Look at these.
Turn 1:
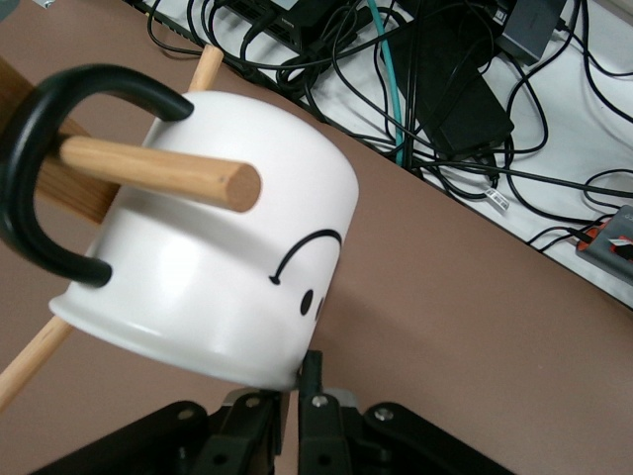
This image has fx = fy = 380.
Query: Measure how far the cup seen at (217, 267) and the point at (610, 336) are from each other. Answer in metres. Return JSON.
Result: {"estimate_m": 0.454}
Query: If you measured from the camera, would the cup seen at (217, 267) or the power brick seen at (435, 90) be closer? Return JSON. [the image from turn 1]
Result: {"estimate": "cup"}
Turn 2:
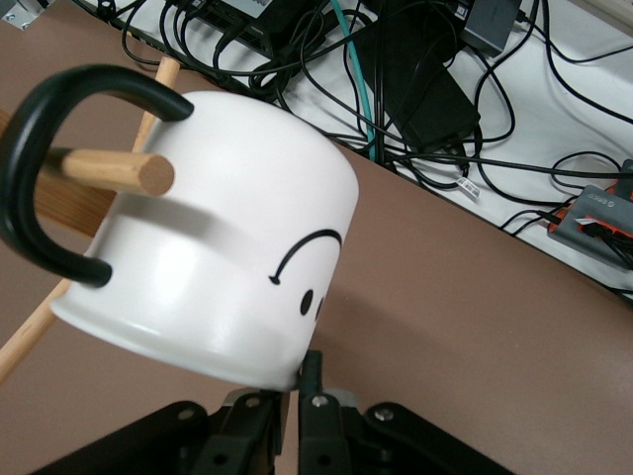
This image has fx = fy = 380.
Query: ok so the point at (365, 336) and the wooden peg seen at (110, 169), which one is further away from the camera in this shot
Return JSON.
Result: {"estimate": "point at (365, 336)"}
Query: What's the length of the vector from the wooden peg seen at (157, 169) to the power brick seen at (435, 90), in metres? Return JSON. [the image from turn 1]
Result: {"estimate_m": 0.439}
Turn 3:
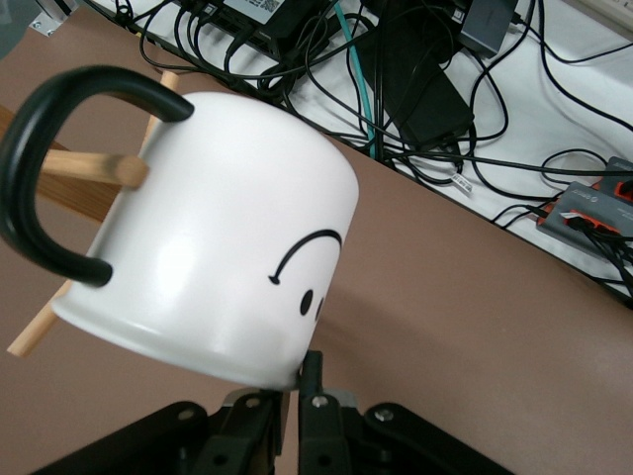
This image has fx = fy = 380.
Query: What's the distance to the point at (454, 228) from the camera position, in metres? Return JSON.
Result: {"estimate_m": 0.471}
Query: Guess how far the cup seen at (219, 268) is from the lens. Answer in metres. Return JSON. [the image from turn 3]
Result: {"estimate_m": 0.104}
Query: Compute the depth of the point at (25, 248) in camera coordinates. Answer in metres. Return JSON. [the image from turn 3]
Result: {"estimate_m": 0.083}
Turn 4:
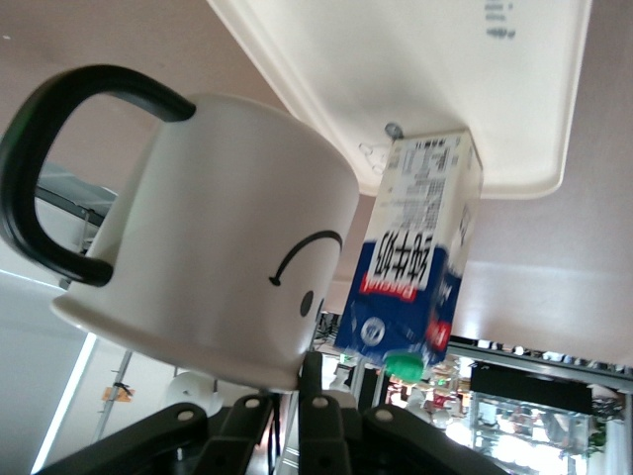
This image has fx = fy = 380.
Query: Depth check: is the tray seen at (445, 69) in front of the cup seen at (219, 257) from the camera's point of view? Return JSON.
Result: {"estimate": false}
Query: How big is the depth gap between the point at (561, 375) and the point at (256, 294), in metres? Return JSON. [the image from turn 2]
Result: {"estimate_m": 0.289}
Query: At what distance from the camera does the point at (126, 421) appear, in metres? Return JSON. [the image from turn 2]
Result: {"estimate_m": 0.384}
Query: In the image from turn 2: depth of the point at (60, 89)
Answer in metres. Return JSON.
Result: {"estimate_m": 0.082}
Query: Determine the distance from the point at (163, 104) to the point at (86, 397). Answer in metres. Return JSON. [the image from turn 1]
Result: {"estimate_m": 0.378}
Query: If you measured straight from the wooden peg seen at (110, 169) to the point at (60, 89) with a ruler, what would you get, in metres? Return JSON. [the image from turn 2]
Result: {"estimate_m": 0.022}
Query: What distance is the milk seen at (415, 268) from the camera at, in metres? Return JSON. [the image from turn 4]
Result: {"estimate_m": 0.300}
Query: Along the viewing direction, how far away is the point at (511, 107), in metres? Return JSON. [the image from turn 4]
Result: {"estimate_m": 0.293}
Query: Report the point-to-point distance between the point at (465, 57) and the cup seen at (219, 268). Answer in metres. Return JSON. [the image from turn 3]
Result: {"estimate_m": 0.568}
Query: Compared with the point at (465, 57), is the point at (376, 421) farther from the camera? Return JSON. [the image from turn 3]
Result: {"estimate": false}
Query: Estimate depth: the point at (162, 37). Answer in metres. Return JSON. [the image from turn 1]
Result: {"estimate_m": 0.495}
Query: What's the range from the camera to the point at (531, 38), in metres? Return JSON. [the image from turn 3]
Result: {"estimate_m": 0.550}
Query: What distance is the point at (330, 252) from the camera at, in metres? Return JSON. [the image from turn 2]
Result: {"estimate_m": 0.129}
